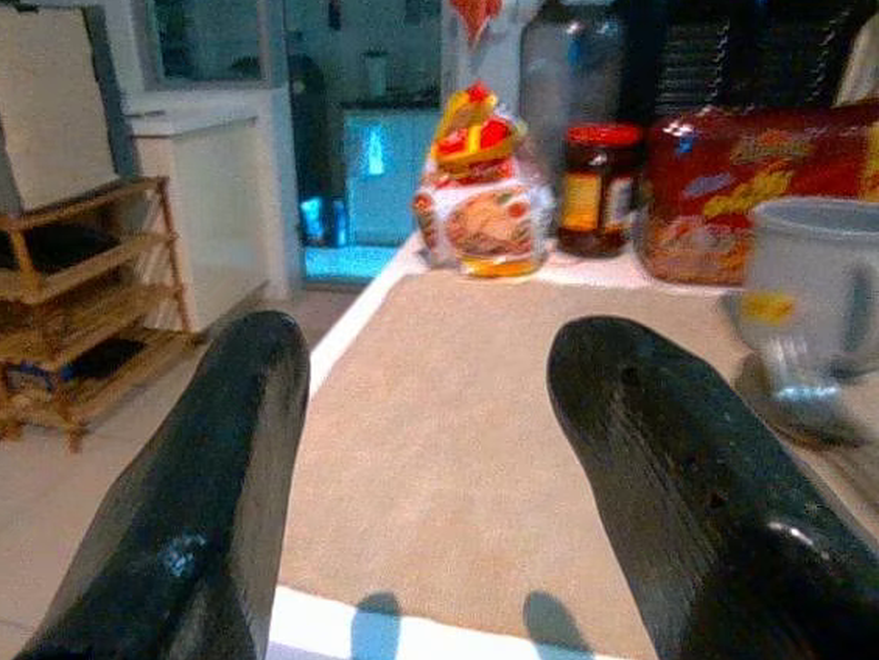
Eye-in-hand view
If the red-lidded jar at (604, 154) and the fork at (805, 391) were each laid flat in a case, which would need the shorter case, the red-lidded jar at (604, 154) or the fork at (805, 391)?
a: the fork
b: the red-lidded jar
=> a: the fork
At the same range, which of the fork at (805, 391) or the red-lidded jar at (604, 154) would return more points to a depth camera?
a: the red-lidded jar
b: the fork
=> a: the red-lidded jar
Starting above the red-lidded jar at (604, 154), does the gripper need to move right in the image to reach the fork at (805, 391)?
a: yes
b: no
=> a: yes
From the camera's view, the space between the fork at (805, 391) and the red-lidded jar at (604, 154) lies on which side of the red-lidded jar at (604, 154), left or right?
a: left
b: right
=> b: right
